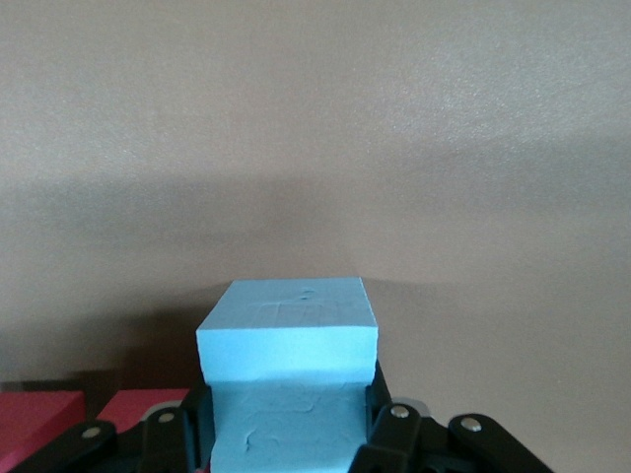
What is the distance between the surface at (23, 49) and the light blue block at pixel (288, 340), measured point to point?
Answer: 0.171 metres
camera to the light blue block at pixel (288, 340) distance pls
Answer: 0.128 metres
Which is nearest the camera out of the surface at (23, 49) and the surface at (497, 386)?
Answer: the surface at (23, 49)
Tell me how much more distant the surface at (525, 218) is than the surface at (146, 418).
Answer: 0.061 metres
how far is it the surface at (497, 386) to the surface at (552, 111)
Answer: 0.134 metres
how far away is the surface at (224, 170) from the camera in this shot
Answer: 0.174 metres
